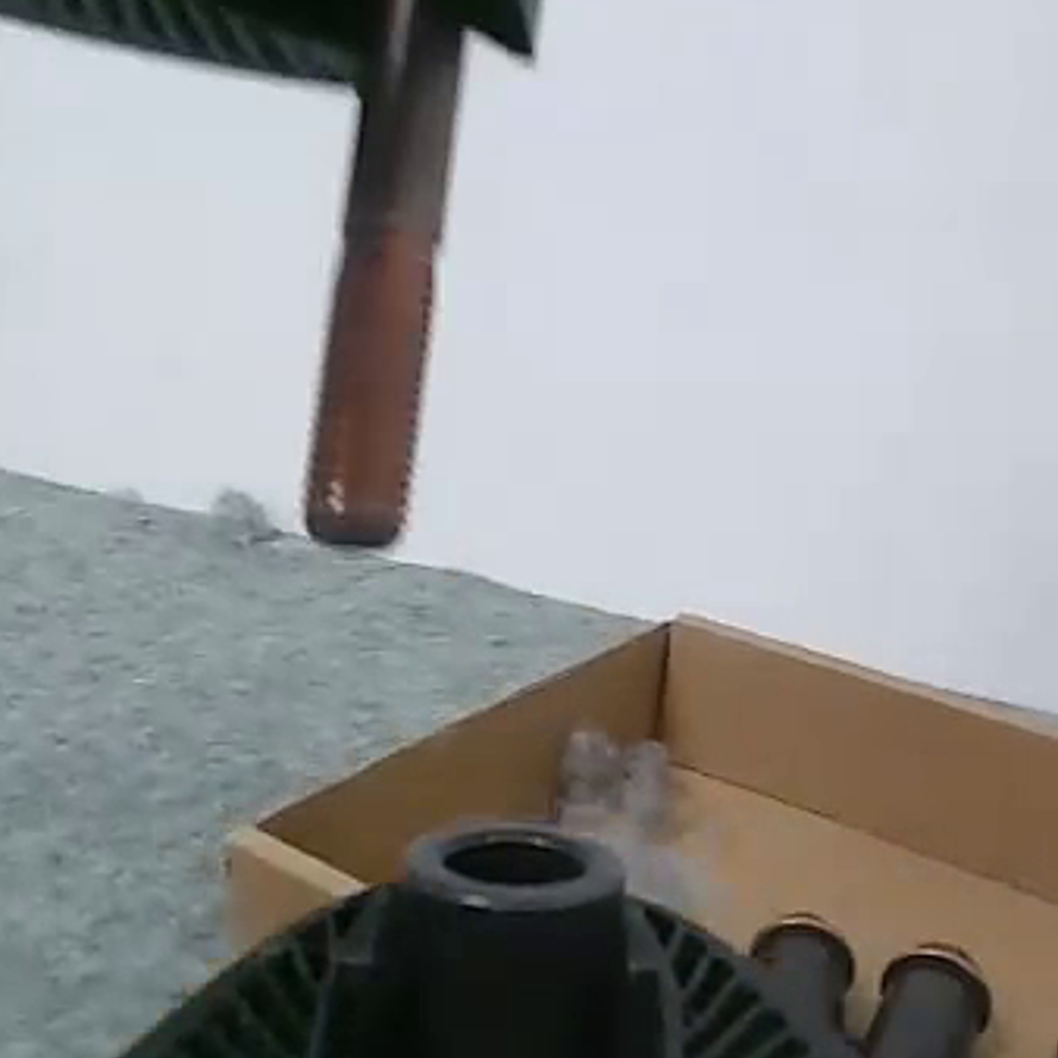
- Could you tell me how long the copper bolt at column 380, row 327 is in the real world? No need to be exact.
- Approximately 2 inches
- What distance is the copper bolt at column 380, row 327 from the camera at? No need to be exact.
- Approximately 5 inches
